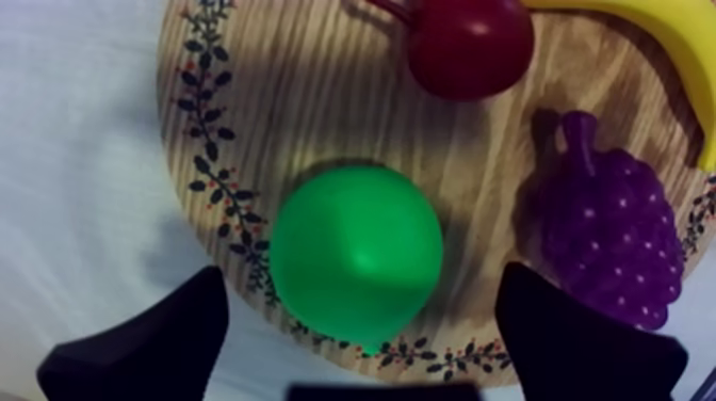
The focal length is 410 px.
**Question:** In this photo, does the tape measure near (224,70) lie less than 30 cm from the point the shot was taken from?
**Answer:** not visible

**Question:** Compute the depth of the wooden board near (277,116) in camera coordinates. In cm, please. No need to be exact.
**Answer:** 17

